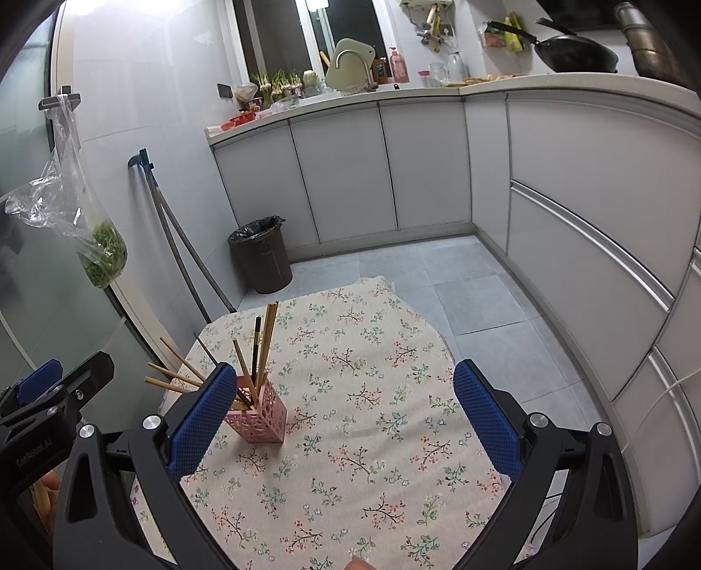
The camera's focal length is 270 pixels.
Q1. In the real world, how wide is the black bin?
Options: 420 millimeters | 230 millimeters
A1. 230 millimeters

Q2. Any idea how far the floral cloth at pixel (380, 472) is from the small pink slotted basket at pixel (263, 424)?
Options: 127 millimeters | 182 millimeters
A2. 182 millimeters

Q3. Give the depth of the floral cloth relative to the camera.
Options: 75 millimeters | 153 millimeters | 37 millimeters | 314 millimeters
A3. 314 millimeters

